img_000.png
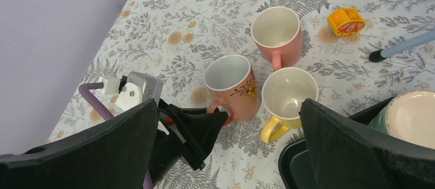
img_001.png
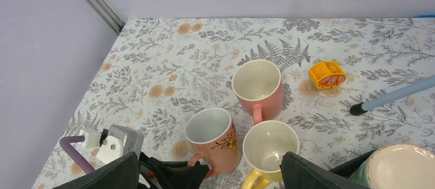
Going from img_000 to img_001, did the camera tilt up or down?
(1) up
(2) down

(1) up

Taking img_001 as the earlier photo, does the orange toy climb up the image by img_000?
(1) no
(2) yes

(2) yes

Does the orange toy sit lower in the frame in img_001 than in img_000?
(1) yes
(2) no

(1) yes

